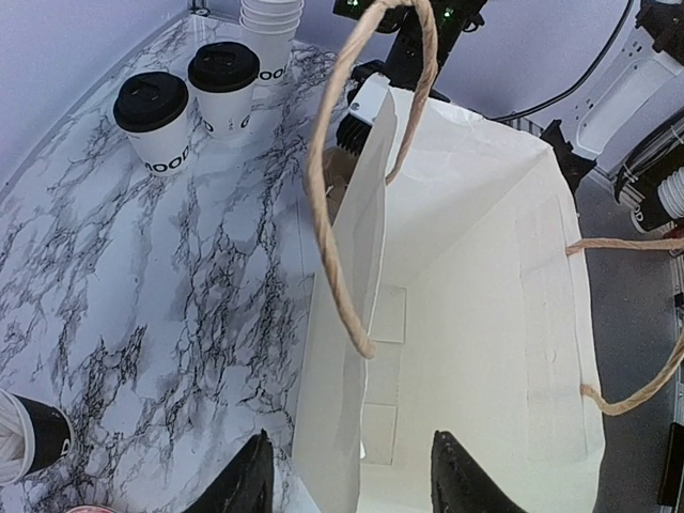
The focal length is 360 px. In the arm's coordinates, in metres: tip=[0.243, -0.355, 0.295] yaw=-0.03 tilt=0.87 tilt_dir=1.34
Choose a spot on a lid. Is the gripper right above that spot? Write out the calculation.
Lid: pixel (224, 66)
Going straight down, the gripper lands at: (291, 425)
Gap right in the image ≈ -0.110 m
Gap up in the image ≈ 0.370 m
Image right, in the arm's axes = (cos(yaw), sin(yaw)) = (cos(-0.03), sin(-0.03)) = (1.000, -0.030)
Image up, in the arm's axes = (-sin(yaw), cos(yaw)) = (0.030, 1.000)
Move = gap right * image right + gap up * image up = -0.110 * (1.000, -0.030) + 0.370 * (0.030, 1.000) = (-0.099, 0.373) m
New position = tip + move = (0.243, -0.355) + (-0.099, 0.373) = (0.144, 0.018) m
Distance to move = sqrt((-0.099)^2 + 0.373^2) = 0.386 m
Lined up (within 0.02 m)? 0.386 >= 0.02, so no
